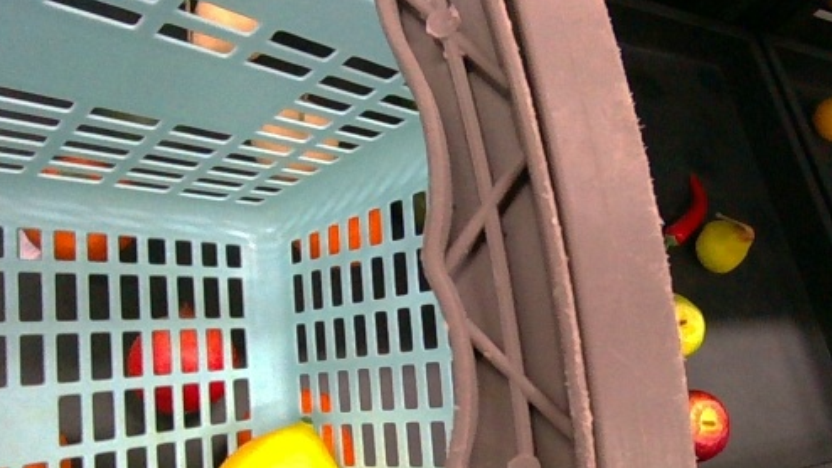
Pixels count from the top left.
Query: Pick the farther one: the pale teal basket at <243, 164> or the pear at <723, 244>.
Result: pear
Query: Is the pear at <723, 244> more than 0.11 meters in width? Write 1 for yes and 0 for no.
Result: 0
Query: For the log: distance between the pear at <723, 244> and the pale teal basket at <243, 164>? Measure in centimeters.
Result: 74.9
